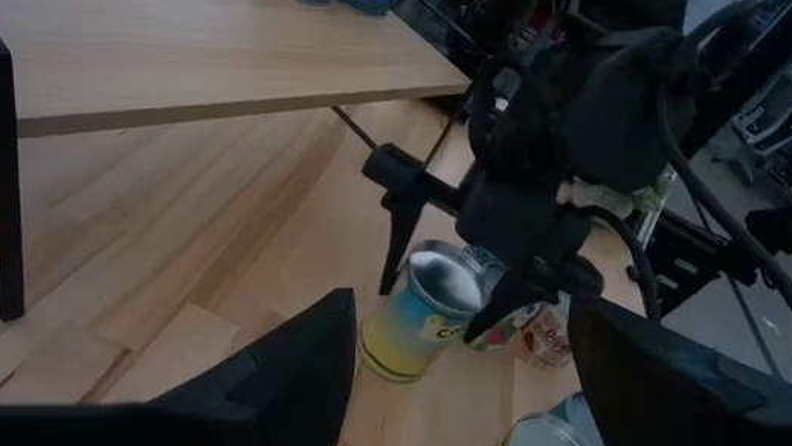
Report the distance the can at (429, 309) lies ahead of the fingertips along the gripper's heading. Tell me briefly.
210 mm along the approach axis.
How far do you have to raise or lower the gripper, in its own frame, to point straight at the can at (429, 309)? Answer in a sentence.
Go 113 mm down.
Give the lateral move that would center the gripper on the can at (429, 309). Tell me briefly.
Close to 9 mm left.
